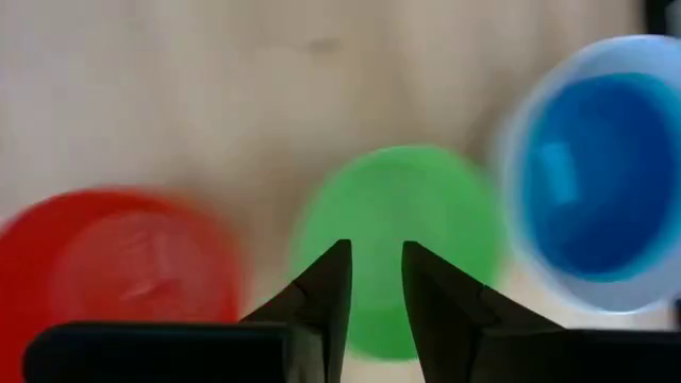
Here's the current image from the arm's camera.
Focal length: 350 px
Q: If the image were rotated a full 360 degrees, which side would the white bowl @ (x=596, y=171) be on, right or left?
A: right
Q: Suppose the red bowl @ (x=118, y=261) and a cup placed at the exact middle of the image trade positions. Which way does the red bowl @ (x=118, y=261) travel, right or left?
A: right
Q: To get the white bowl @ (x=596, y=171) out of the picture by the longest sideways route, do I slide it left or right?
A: left
